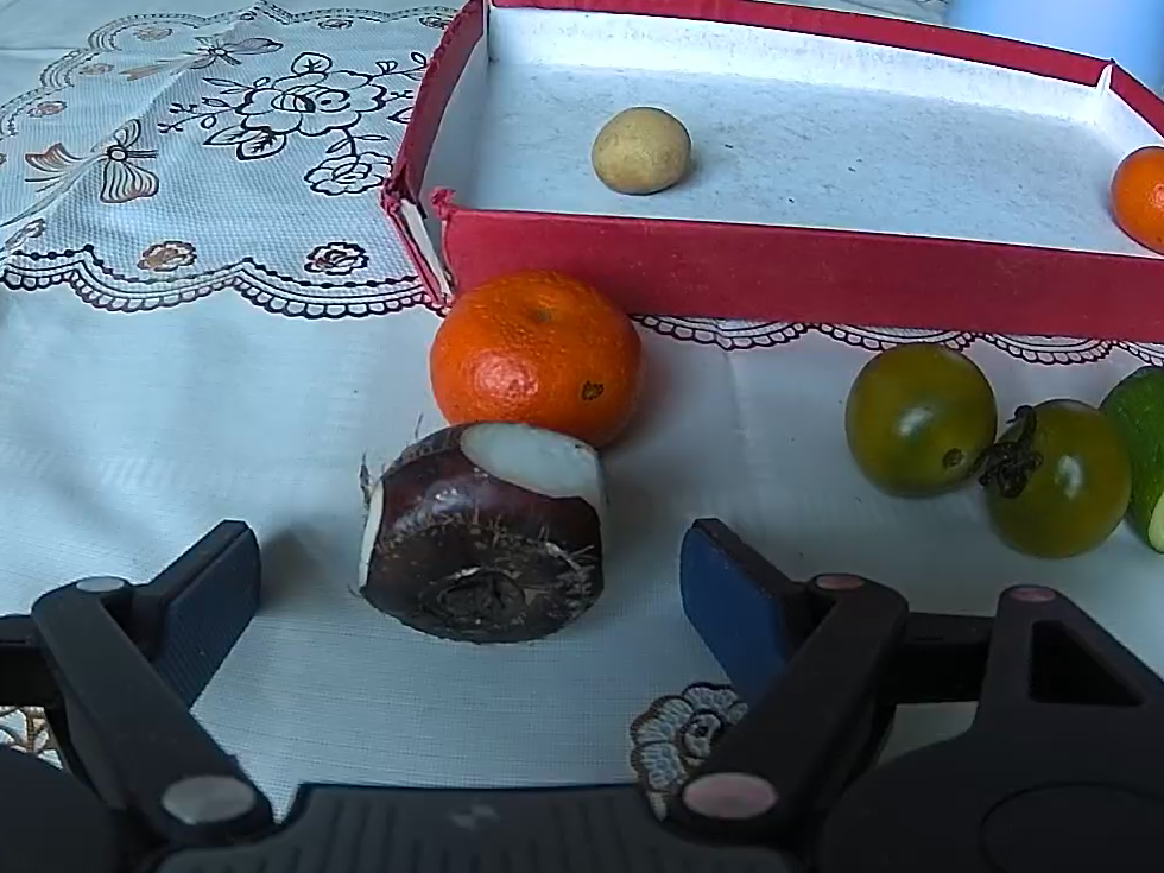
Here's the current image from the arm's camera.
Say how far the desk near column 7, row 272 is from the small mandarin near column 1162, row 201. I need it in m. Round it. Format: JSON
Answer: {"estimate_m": 0.39}
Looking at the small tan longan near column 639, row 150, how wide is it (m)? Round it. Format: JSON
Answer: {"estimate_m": 0.03}
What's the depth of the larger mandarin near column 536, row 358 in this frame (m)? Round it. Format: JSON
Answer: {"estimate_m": 0.18}
